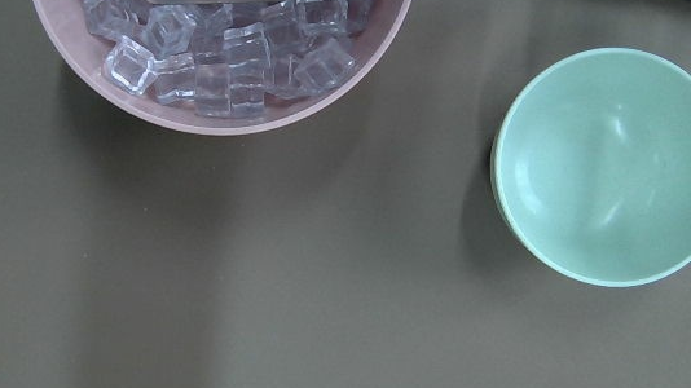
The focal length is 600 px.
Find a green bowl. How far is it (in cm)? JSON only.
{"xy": [592, 149], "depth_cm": 38.3}
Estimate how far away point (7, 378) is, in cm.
38.6
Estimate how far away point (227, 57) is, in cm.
33.6
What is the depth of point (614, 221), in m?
0.377
